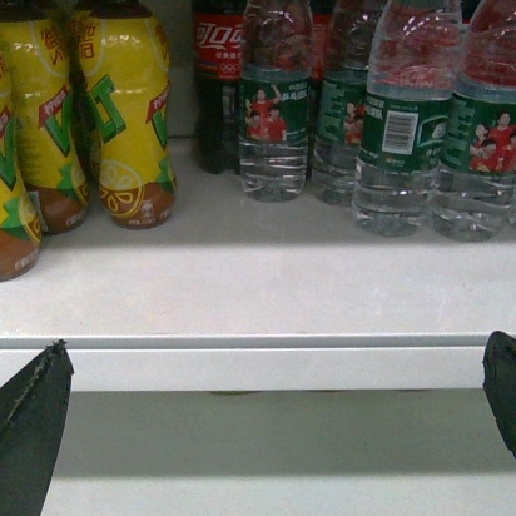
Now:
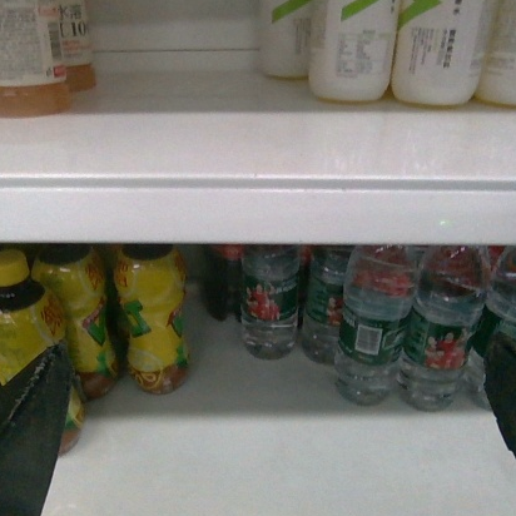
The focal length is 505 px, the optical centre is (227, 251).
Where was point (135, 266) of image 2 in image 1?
[104, 26]
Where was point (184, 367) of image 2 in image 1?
[169, 194]
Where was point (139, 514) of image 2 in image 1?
[106, 329]
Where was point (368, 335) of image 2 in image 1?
[400, 124]
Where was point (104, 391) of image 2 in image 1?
[70, 222]
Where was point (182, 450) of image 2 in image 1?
[164, 274]
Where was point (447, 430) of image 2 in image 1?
[496, 257]
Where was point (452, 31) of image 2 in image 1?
out of view
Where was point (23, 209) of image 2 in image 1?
out of view
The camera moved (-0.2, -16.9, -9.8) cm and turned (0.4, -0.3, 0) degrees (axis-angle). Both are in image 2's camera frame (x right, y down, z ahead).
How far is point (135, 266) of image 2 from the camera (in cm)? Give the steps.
Same point in image 1: (104, 26)
Lens distortion: small
Without the rotation = (104, 26) rotated by (-0.4, 0.3, 0) degrees = (107, 30)
Parallax in y = 30 - 266 = -236 px
Pixels from centre = 30 - 251 = -221 px
Depth = (focal length × move down - pixels from centre × move ahead) / parallax = (505 × (-16.9) - (-221) × (-9.8)) / (-236) = (-8534.5 - 2165.8) / (-236) = -10700.3 / (-236) = 45.3 cm
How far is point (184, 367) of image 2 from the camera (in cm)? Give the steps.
Same point in image 1: (169, 194)
Lens distortion: small
Without the rotation = (169, 194) rotated by (-0.4, 0.3, 0) degrees = (172, 198)
Parallax in y = 198 - 367 = -169 px
Pixels from centre = 198 - 251 = -53 px
Depth = (focal length × move down - pixels from centre × move ahead) / parallax = (505 × (-16.9) - (-53) × (-9.8)) / (-169) = (-8534.5 - 519.4) / (-169) = -9053.9 / (-169) = 53.6 cm
